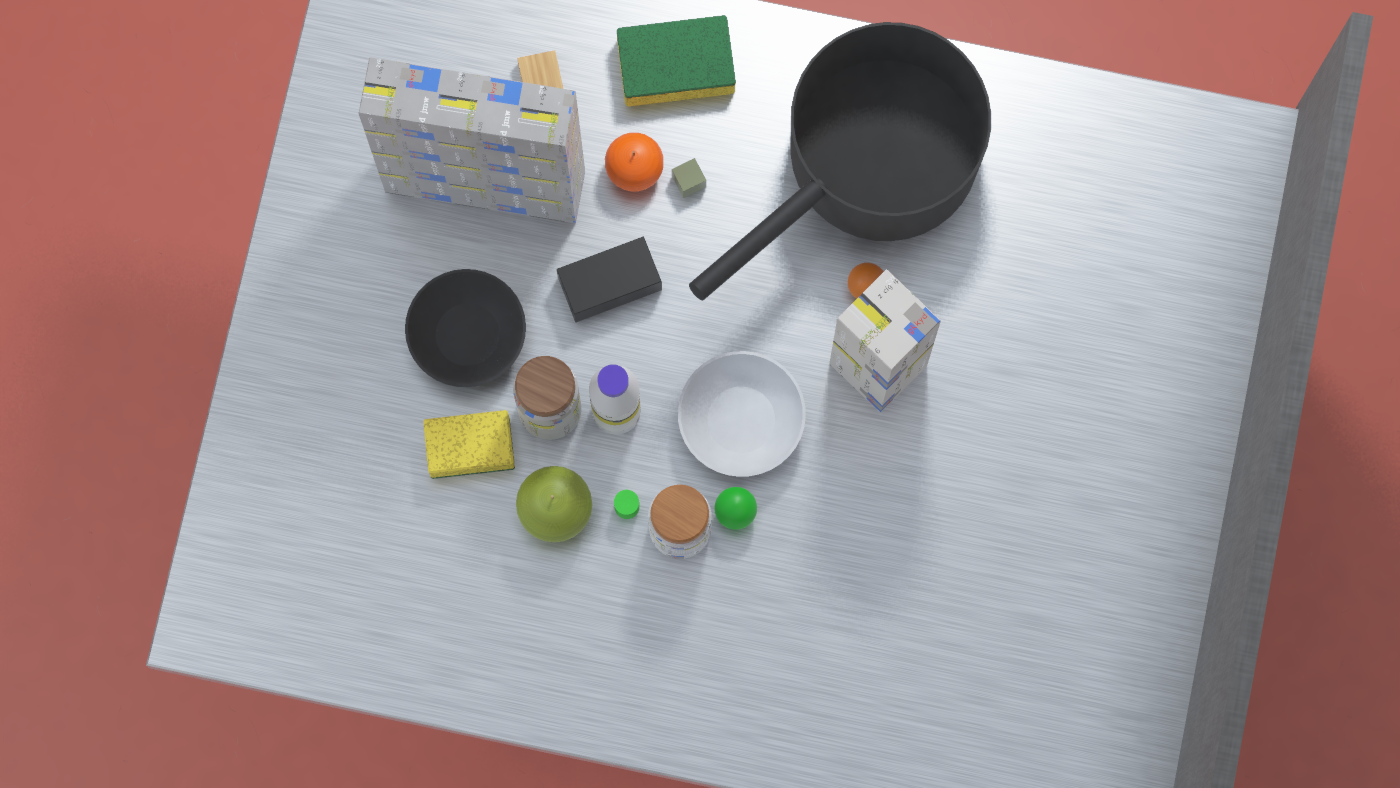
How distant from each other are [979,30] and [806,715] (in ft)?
3.804

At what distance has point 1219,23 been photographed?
434.6 centimetres

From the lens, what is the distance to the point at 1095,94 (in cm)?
363.4

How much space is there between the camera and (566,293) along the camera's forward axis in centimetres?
355.3

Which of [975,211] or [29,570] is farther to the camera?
[29,570]

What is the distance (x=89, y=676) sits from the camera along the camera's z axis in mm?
4184

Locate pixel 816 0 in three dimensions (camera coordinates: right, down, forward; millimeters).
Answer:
(143, -484, 4351)

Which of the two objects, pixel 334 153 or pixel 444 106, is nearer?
pixel 444 106

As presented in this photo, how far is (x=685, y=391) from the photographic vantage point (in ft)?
11.603

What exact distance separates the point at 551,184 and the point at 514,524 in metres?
0.347

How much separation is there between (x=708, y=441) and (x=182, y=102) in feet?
3.551

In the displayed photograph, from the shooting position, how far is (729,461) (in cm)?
354.4

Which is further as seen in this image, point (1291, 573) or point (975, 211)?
point (1291, 573)

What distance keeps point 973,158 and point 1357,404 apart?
85.3cm

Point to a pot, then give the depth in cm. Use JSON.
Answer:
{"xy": [877, 140], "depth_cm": 362.0}

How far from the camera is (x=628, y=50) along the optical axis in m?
3.604

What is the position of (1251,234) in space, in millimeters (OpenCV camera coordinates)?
(562, -163, 3604)

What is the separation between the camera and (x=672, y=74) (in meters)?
3.599

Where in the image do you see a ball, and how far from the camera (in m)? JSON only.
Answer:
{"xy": [735, 508], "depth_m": 3.504}
